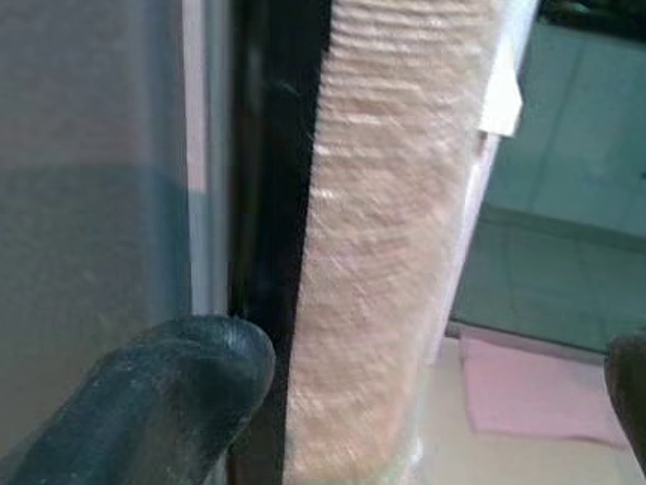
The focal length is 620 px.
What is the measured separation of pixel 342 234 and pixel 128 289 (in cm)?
3.6

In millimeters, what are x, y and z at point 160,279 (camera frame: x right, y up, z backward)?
(-29, -7, -114)

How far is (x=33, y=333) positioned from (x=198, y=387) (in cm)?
4.7

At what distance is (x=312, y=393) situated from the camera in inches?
4.55

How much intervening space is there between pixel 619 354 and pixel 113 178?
9.0cm

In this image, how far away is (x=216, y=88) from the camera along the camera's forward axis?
98 mm

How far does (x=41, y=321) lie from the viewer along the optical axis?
4.37 inches

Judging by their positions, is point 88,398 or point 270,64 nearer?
point 88,398

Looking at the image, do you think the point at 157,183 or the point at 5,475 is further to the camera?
the point at 157,183

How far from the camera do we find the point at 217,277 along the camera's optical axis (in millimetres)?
117

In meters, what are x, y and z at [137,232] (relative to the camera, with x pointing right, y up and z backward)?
(-0.032, 0.001, -0.110)

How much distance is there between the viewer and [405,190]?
0.099 meters

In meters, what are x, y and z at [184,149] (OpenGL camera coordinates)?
(-0.023, 0.015, -0.106)

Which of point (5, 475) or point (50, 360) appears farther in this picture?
point (50, 360)

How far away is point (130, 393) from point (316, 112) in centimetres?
4.7

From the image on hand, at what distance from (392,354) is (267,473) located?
3.9 cm

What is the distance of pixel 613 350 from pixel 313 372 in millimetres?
53

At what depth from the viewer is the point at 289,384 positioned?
0.115 meters

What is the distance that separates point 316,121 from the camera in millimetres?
91

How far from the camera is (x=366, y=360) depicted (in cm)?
11.4

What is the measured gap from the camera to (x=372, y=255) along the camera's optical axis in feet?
0.337
